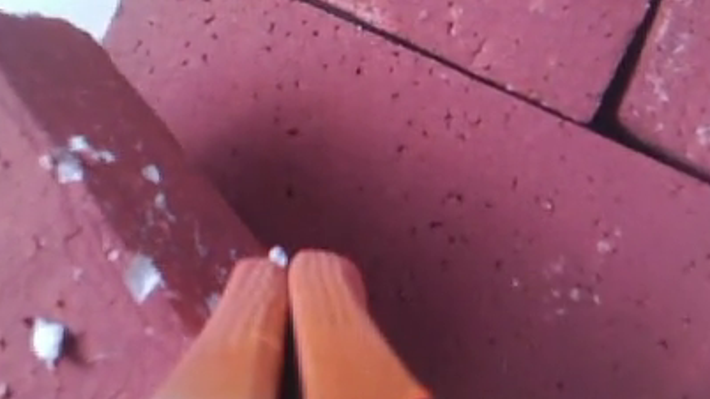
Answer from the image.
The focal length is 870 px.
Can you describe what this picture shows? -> Two orange gripper fingers reach down over reddish, speckled brick-like blocks, with a few small white fragments scattered on the left.
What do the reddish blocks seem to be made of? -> They look like fired clay brick.
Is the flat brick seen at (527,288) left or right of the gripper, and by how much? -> right 0.053 meters
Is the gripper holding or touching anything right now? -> A tiny white fragment appears to be at the tips of its nearly closed fingers.
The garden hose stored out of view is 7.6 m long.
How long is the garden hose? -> 7.6 m
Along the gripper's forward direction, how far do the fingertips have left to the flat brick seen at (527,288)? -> 0.067 meters
